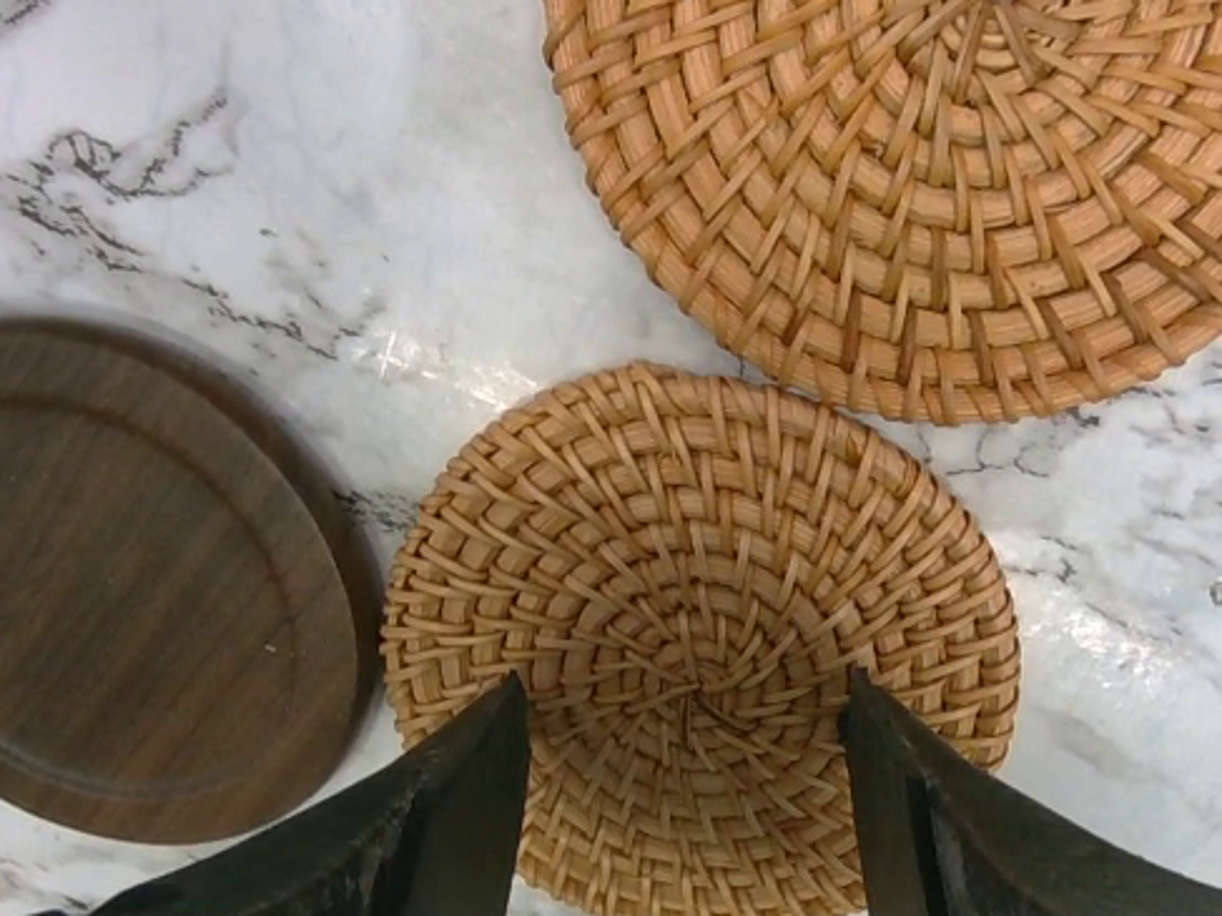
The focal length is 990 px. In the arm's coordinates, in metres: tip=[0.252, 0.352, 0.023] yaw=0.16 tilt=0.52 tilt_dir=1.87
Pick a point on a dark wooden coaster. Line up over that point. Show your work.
Dark wooden coaster: at (149, 603)
Where the gripper would land: (690, 699)
Error right in the image ≈ -0.085 m
Error up in the image ≈ 0.015 m
Image right, in the arm's axes = (cos(yaw), sin(yaw)) = (cos(0.16), sin(0.16)) = (0.987, 0.159)
Image up, in the arm's axes = (-sin(yaw), cos(yaw)) = (-0.159, 0.987)
Move = error right × image right + error up × image up = -0.085 × (0.987, 0.159) + 0.015 × (-0.159, 0.987) = (-0.086, 0.001) m
Goal = tip + move = (0.252, 0.352) + (-0.086, 0.001) = (0.166, 0.353) m
Length of the move = √((-0.086)² + 0.001²) = 0.086 m
Lined up to begin with (within 0.02 m)? 0.086 ≥ 0.02, so no
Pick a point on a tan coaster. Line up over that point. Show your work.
Tan coaster: at (952, 199)
Where the gripper would land: (690, 699)
Error right in the image ≈ 0.036 m
Error up in the image ≈ 0.071 m
Image right, in the arm's axes = (cos(yaw), sin(yaw)) = (cos(0.16), sin(0.16)) = (0.987, 0.159)
Image up, in the arm's axes = (-sin(yaw), cos(yaw)) = (-0.159, 0.987)
Move = error right × image right + error up × image up = 0.036 × (0.987, 0.159) + 0.071 × (-0.159, 0.987) = (0.024, 0.076) m
Goal = tip + move = (0.252, 0.352) + (0.024, 0.076) = (0.276, 0.428) m
Length of the move = √(0.024² + 0.076²) = 0.080 m
Lined up to begin with (within 0.02 m)? 0.080 ≥ 0.02, so no
